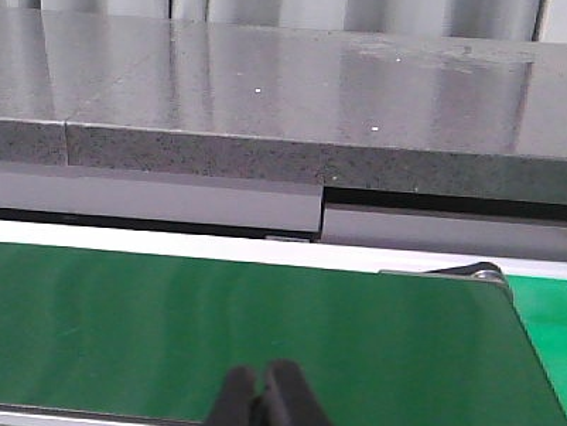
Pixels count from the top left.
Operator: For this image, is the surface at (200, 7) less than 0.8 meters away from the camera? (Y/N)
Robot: N
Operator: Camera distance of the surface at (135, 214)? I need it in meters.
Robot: 0.625
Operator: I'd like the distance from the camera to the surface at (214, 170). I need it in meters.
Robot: 0.593
